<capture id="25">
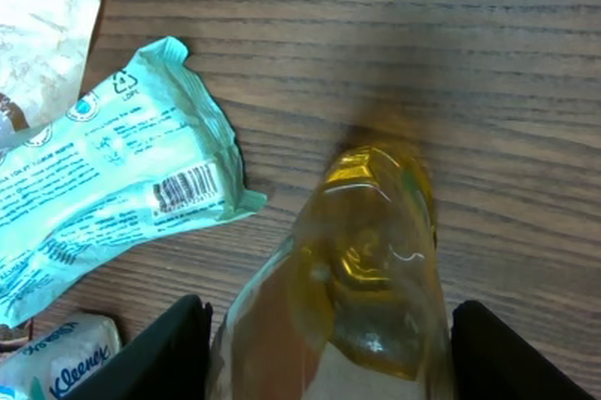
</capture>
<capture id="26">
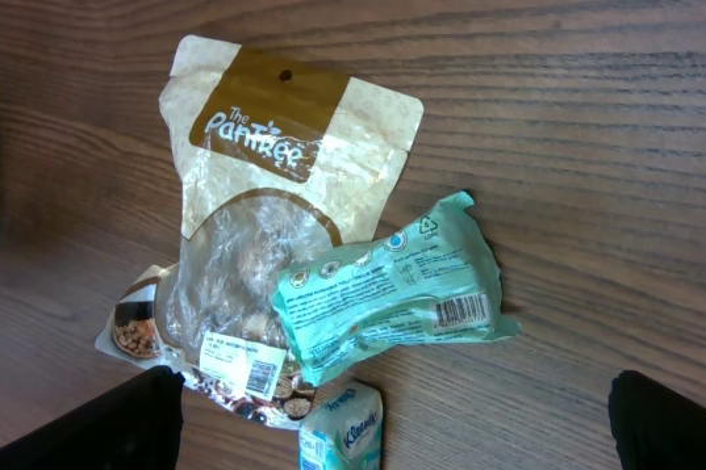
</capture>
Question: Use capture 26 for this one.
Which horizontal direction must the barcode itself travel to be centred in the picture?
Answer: left

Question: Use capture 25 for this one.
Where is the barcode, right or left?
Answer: left

